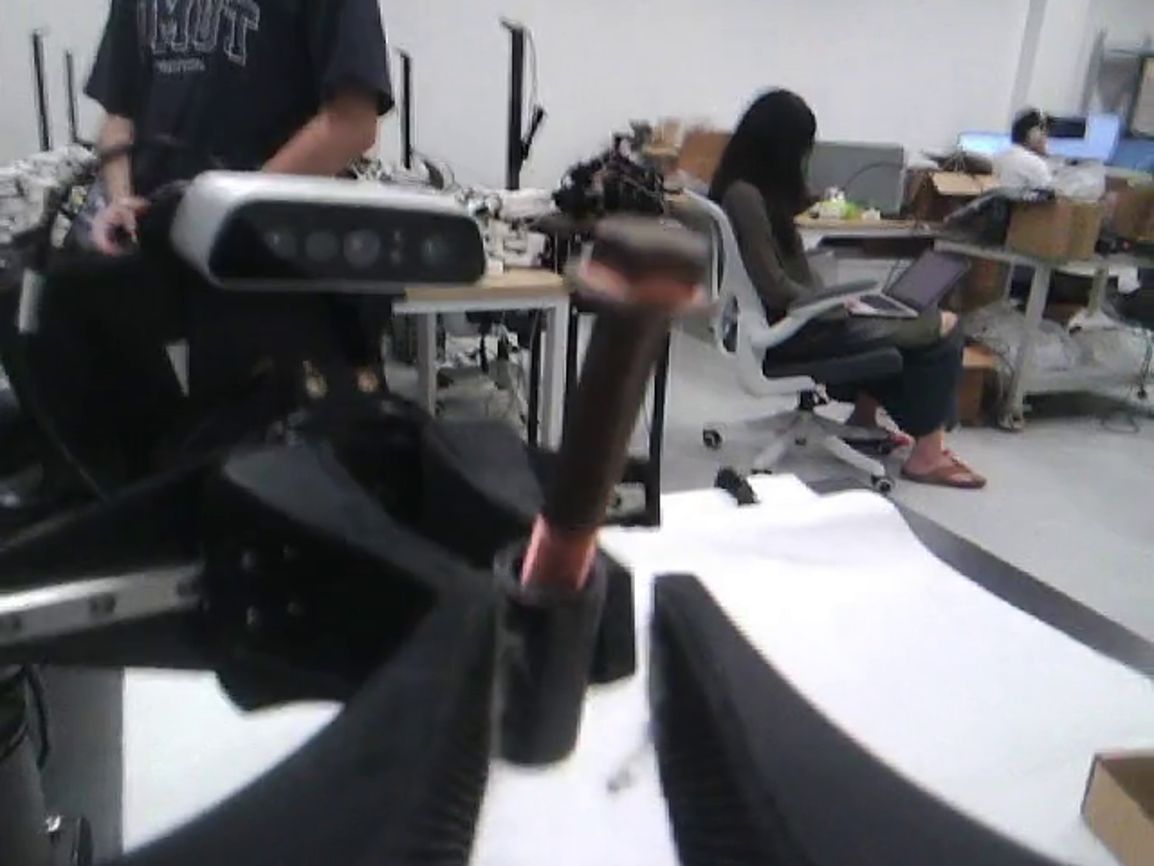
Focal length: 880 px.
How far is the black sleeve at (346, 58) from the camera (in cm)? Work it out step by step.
Physical span ≈ 10.3 cm
Edge pixels: (312, 63), (387, 53)
Span in the image = sqrt((387 - 312)^2 + (63 - 53)^2) = 76 px
Depth = focal length * physical span / span in the image = 880 * 10.3 / 76 = 119.3 cm
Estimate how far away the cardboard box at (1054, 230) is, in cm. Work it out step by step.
Physical span ≈ 22.1 cm
Edge pixels: (1054, 201), (1054, 260)
Span in the image = 260 - 201 = 59 px
Depth = focal length * physical span / span in the image = 880 * 22.1 / 59 = 329.6 cm
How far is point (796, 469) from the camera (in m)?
2.907
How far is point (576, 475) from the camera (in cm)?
11.5
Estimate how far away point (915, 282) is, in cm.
292.3
